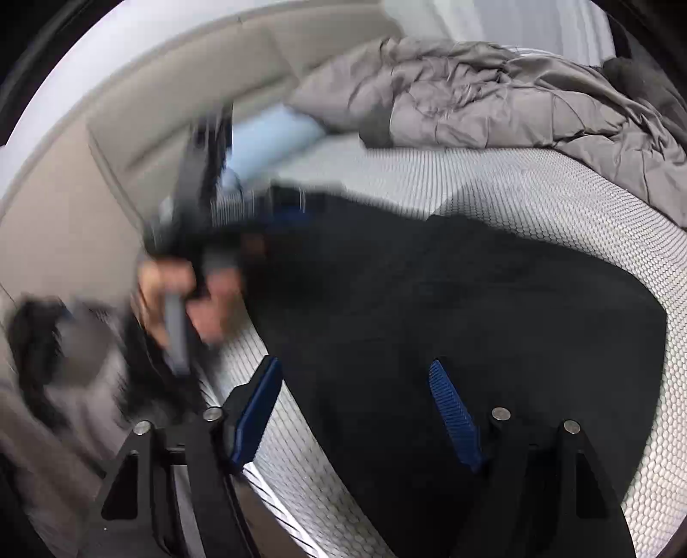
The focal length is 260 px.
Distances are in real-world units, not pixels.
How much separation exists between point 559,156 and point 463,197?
28.4 cm

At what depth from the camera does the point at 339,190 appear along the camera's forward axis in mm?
432

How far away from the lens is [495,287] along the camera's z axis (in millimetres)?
192

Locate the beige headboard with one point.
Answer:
[150,107]

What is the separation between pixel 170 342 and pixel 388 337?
0.17m

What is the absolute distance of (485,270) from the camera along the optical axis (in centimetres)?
20.8

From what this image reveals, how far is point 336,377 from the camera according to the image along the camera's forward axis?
0.18 meters

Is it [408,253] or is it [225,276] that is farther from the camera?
[408,253]

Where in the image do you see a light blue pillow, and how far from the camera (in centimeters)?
(275, 137), 62.5 centimeters

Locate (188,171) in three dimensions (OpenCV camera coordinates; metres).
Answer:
(-0.135, -0.100, 0.166)

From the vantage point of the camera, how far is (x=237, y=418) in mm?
71

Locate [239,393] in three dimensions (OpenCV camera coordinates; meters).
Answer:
(-0.042, 0.036, 0.086)

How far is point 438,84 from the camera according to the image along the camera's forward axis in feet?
1.53

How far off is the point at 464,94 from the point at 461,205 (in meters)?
0.39

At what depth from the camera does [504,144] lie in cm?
40.0

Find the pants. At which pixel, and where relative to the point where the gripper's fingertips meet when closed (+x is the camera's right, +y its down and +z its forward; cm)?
(472,301), offset (9.3, -3.1, 6.3)

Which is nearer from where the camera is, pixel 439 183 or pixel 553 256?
pixel 553 256

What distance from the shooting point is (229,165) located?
1.893 ft

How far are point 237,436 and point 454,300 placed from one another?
7.11 inches

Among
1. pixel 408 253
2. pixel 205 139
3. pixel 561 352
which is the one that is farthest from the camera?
pixel 408 253
